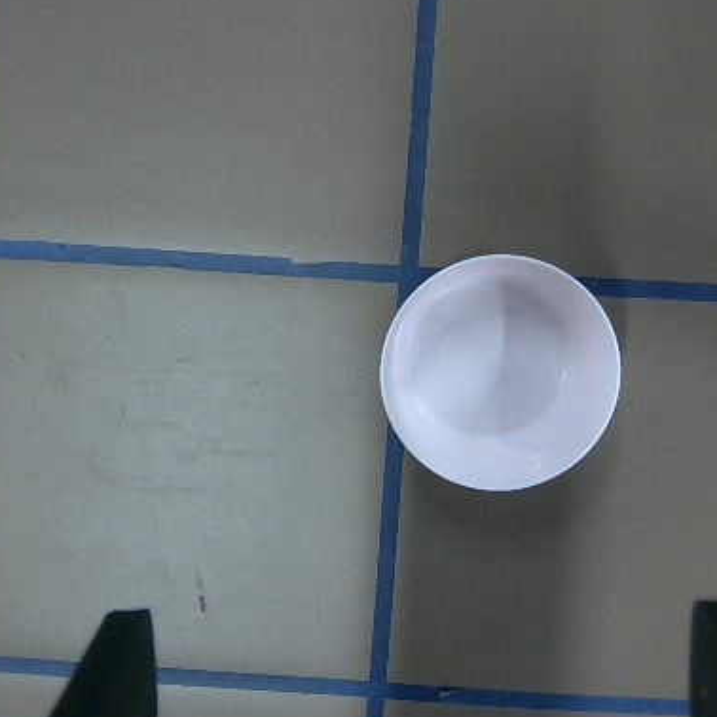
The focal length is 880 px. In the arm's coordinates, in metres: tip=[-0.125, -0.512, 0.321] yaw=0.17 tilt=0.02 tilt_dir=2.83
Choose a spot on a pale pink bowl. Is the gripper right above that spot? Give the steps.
Pale pink bowl: pixel (499, 372)
Going straight down, the gripper lands at: (382, 364)
Error right in the picture: about 0.064 m
Error up in the picture: about -0.009 m
Picture right, in the arm's axes = (cos(yaw), sin(yaw)) = (cos(0.17), sin(0.17)) = (0.986, 0.169)
Picture up, in the arm's axes = (-sin(yaw), cos(yaw)) = (-0.169, 0.986)
Move = error right * picture right + error up * picture up = 0.064 * (0.986, 0.169) + (-0.009) * (-0.169, 0.986) = (0.065, 0.002) m
Goal = tip + move = (-0.125, -0.512) + (0.065, 0.002) = (-0.060, -0.510) m
Distance to move = sqrt(0.065^2 + 0.002^2) = 0.065 m
Lined up (within 0.02 m)? 0.065 >= 0.02, so no
